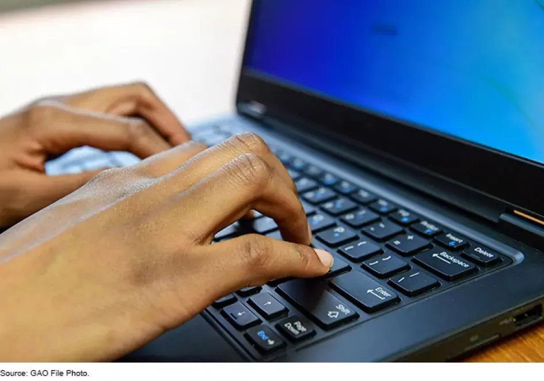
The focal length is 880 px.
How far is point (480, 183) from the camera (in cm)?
37.9
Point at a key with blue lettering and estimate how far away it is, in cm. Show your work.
Location: (337, 236)
Edges: (317, 237), (356, 234)
Size in pixels = sqrt((356 - 317)**2 + (237 - 234)**2) = 39 px
True size ~ 1.7 cm
Distance = focal length * true size / size in pixels = 880 * 1.7 / 39 = 38.4 cm
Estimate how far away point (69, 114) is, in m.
0.422
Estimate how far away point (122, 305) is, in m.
0.296
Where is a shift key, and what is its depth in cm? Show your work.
Location: (317, 303)
Edges: (280, 284), (351, 320)
Size in pixels = sqrt((351 - 280)**2 + (320 - 284)**2) = 80 px
True size ~ 2.9 cm
Distance = focal length * true size / size in pixels = 880 * 2.9 / 80 = 31.9 cm
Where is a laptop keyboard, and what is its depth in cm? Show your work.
Location: (357, 246)
Edges: (49, 166), (509, 263)
Size in pixels = sqrt((509 - 49)**2 + (263 - 166)**2) = 470 px
True size ~ 18.4 cm
Distance = focal length * true size / size in pixels = 880 * 18.4 / 470 = 34.5 cm
